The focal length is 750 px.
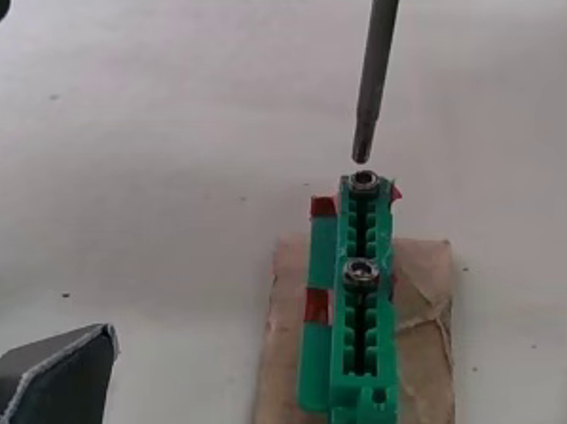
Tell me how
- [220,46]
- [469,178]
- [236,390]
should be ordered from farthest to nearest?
1. [220,46]
2. [469,178]
3. [236,390]

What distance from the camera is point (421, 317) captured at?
0.11m

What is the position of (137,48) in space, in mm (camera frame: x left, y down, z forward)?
(36, -40, 189)

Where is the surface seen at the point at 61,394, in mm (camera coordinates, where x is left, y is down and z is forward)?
(26, 21, 85)

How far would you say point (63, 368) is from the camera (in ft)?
0.28

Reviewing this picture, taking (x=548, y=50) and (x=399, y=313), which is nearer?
(x=399, y=313)

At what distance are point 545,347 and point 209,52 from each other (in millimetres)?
114

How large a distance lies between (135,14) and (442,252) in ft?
0.39

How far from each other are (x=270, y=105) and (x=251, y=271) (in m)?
0.06

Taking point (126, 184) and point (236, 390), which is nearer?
point (236, 390)

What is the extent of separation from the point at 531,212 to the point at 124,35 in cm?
11.3

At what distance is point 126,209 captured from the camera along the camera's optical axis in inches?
5.45

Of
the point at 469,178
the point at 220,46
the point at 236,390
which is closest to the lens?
the point at 236,390

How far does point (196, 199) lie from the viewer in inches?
5.54

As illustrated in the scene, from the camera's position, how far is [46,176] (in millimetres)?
147

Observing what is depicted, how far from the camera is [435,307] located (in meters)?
0.11

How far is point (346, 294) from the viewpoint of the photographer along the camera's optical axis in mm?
101

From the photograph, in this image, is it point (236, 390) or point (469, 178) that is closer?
point (236, 390)

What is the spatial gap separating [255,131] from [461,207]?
0.05 m

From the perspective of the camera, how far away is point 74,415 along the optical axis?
89 millimetres

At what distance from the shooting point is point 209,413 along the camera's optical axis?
0.10 meters

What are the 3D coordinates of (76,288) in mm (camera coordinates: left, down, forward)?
(34, 13, 122)
